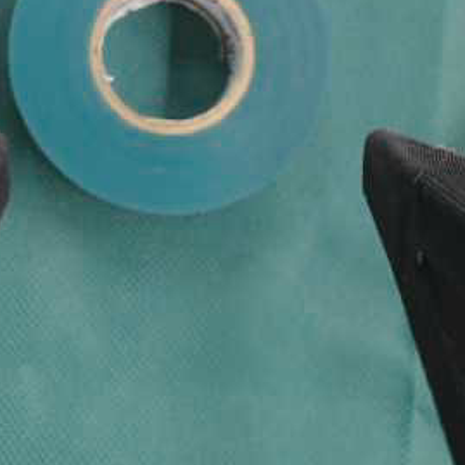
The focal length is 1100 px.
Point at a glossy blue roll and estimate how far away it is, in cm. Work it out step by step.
Location: (140, 170)
Endpoints: (11, 56), (325, 56)
Size in pixels = 325 - 11 = 314 px
Real size ≈ 7.1 cm
Depth = focal length · real size / size in pixels = 1100 · 7.1 / 314 = 24.9 cm
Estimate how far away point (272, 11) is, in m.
0.250
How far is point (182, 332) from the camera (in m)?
0.258
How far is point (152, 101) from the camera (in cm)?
26.3
